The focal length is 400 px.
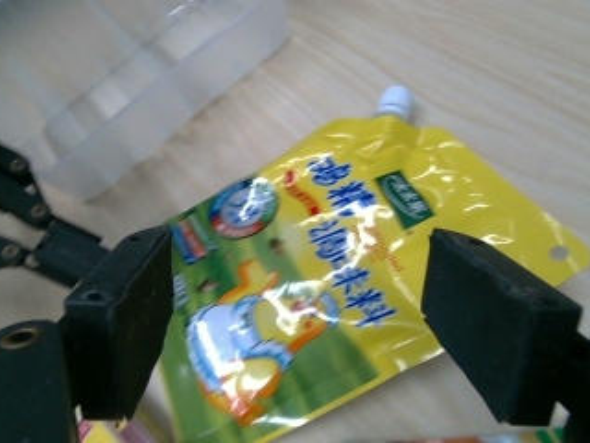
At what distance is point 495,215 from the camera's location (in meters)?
0.203

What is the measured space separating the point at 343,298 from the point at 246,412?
7.0 centimetres

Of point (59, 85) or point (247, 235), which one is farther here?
point (59, 85)

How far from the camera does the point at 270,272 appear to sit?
20.6 centimetres

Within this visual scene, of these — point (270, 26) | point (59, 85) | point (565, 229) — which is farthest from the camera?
point (59, 85)

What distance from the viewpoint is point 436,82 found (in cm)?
26.5

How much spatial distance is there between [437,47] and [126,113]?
0.694 feet

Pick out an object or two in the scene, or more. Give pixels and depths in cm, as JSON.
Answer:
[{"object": "pouch", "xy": [312, 270], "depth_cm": 20.4}]

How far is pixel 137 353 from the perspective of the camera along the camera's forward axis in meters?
0.075

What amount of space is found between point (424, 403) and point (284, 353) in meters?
0.066

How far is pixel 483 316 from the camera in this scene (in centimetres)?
8.2

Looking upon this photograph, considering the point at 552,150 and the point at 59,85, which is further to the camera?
the point at 59,85

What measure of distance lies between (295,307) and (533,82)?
19.4cm

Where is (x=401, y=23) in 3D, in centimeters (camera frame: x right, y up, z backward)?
(7.6, 14.3, -29.7)

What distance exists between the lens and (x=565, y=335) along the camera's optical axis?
71 mm

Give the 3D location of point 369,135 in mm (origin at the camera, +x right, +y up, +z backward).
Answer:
(43, 50, -238)

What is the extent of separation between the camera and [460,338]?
91mm

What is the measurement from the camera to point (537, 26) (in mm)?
266
